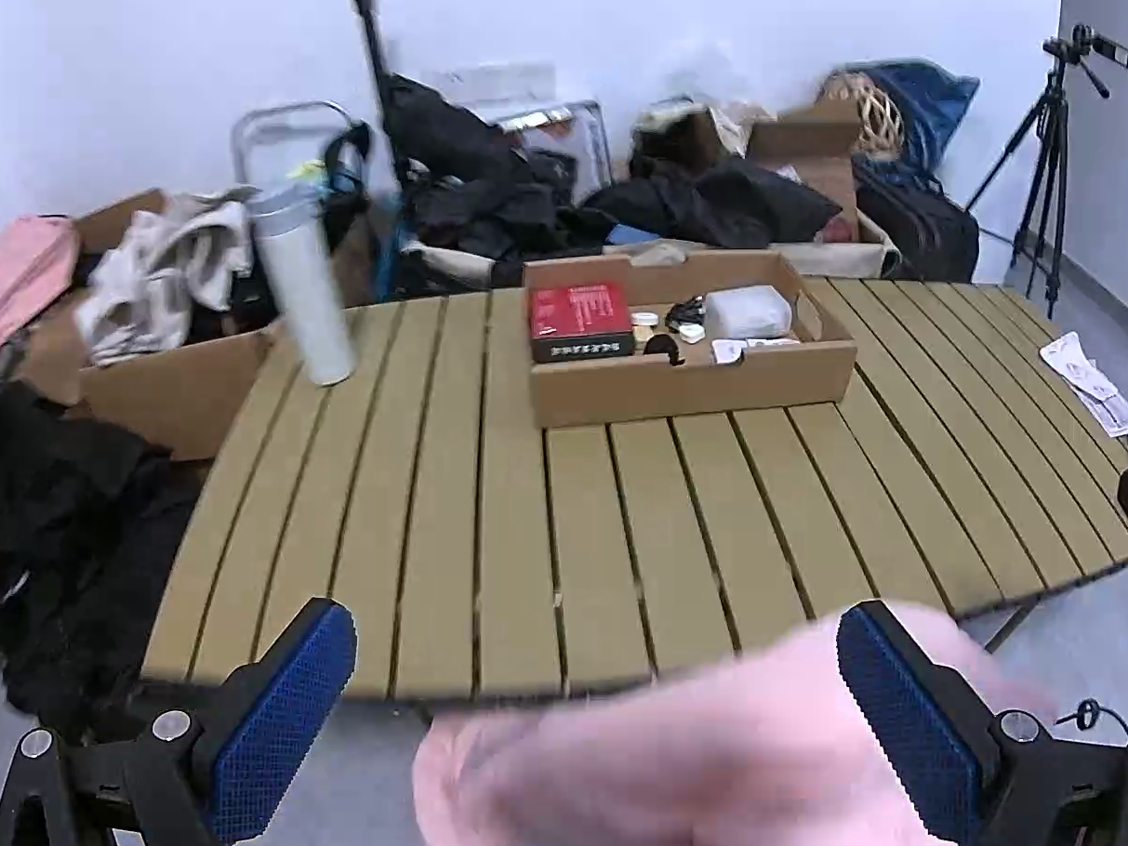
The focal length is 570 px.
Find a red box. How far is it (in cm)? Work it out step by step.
Position in the image: (579, 323)
Endpoints: (530, 328), (629, 317)
Span in pixels = sqrt((629 - 530)^2 + (328 - 317)^2) = 100 px
Physical span: about 10.4 cm
Depth = focal length * physical span / span in pixels = 570 * 10.4 / 100 = 59.3 cm
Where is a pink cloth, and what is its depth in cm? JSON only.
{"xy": [755, 763], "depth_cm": 23.9}
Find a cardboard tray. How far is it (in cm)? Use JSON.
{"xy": [605, 389], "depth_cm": 49.8}
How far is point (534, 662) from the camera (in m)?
0.361
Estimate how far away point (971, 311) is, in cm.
70.3
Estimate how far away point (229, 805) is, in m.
0.055
